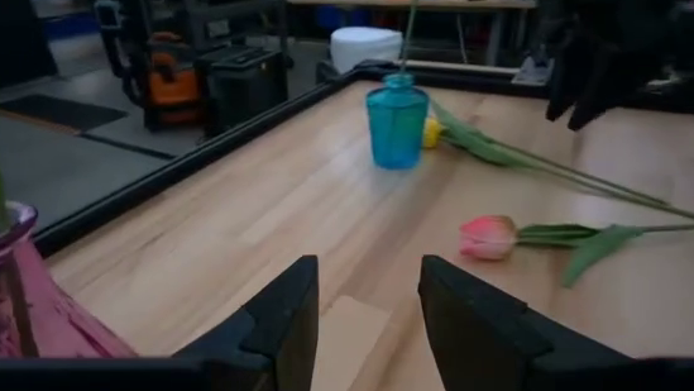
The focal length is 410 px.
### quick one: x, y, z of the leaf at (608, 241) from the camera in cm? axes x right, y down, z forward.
23.0, 3.1, 34.1

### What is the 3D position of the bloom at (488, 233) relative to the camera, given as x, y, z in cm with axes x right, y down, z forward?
12.2, 2.3, 32.4

